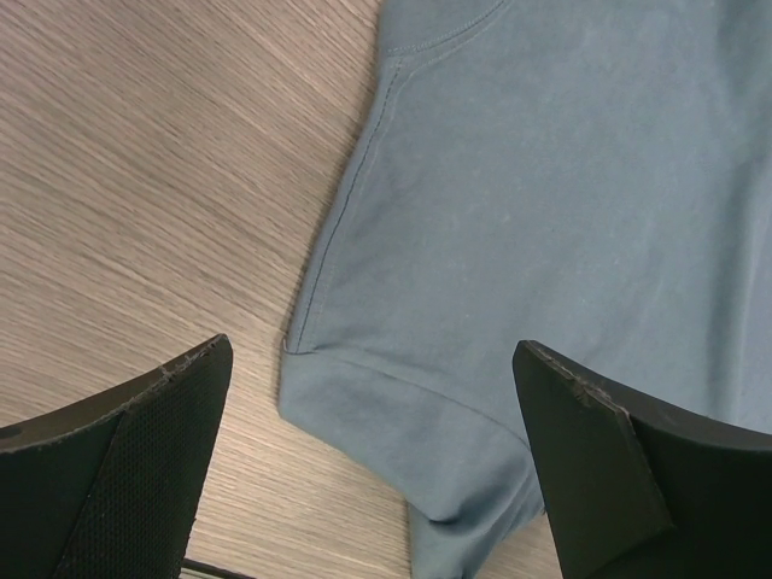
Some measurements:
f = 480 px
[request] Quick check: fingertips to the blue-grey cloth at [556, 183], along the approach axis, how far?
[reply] 0.134 meters
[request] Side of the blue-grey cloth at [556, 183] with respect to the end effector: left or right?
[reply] right
